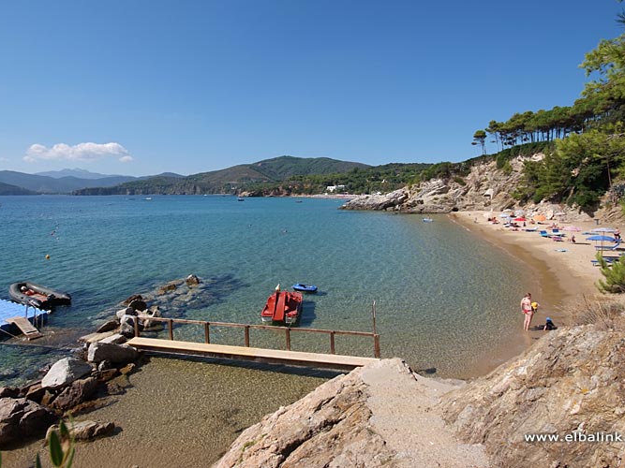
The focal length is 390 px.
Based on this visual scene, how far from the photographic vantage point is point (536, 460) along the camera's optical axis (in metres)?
5.20

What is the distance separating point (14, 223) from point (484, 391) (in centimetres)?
8518

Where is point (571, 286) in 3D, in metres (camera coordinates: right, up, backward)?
(14.39, -2.96, -22.45)

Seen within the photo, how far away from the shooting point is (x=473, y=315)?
1870cm

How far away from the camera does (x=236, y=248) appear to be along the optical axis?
40.7 meters

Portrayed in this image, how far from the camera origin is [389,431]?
260 inches

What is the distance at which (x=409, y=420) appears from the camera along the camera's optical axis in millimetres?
6962

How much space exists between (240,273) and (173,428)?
60.3 feet

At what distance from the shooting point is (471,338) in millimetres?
16120

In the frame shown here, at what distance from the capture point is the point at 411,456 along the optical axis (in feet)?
19.4

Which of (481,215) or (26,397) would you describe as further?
(481,215)

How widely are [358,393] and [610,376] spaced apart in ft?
13.6

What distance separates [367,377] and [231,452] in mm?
3216

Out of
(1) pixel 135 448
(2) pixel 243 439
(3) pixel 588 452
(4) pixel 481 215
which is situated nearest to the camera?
(3) pixel 588 452

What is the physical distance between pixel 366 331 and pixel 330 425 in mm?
10398

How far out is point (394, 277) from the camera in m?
26.7

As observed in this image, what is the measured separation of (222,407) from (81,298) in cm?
1604

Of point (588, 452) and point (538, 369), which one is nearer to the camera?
point (588, 452)

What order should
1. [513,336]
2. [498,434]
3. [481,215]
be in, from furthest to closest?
[481,215] → [513,336] → [498,434]

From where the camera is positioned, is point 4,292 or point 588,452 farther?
point 4,292

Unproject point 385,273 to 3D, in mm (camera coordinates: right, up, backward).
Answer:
(5095, -2804, -27826)

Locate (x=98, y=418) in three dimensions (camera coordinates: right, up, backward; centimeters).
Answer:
(-621, -537, -1122)

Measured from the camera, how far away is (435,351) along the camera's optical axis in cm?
1508
